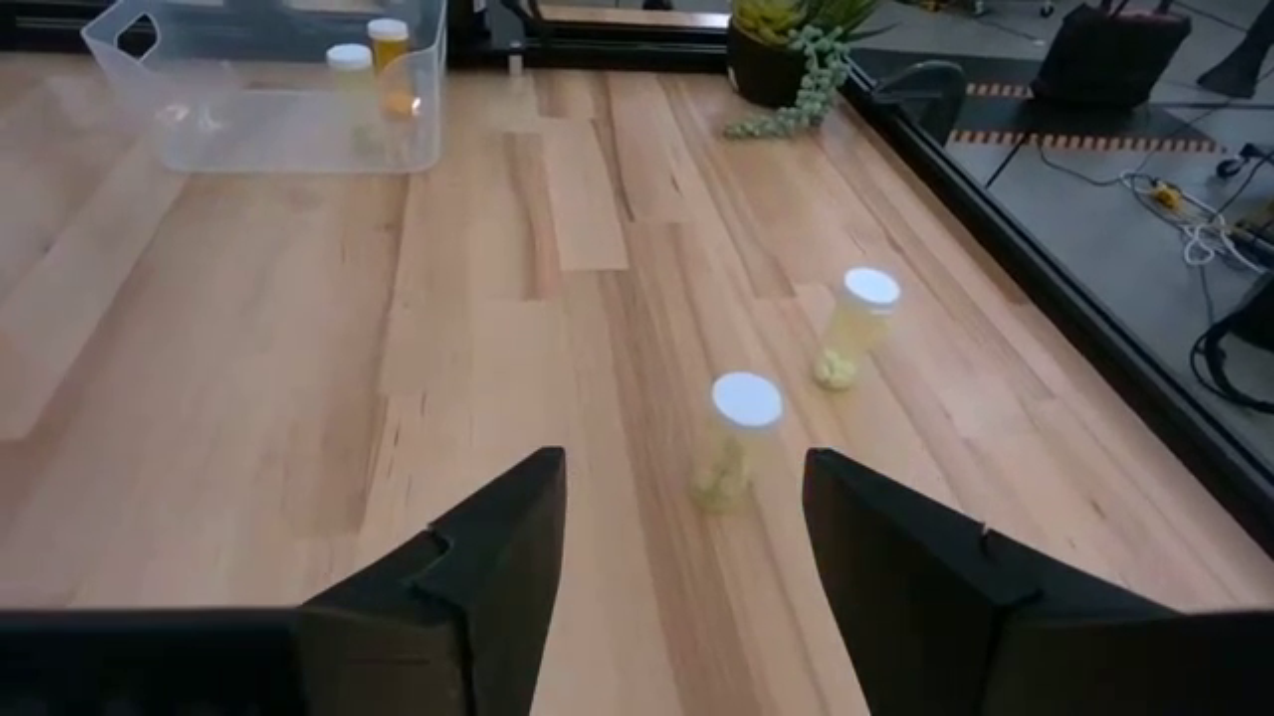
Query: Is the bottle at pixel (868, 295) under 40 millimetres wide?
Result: yes
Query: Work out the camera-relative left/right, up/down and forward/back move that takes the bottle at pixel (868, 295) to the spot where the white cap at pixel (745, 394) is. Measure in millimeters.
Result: left 65 millimetres; down 43 millimetres; back 52 millimetres
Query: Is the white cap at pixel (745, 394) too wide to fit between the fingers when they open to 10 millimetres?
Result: yes
